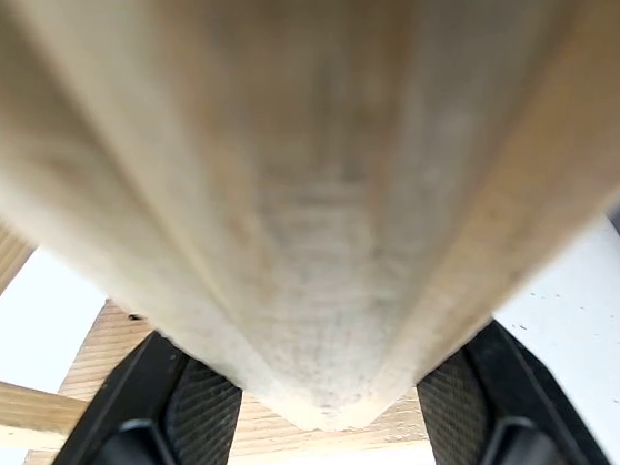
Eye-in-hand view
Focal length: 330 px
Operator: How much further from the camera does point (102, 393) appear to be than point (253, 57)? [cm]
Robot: 2.3 cm
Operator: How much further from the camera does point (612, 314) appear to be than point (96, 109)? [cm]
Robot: 18.3 cm
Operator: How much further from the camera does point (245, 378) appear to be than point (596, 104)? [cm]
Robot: 3.5 cm
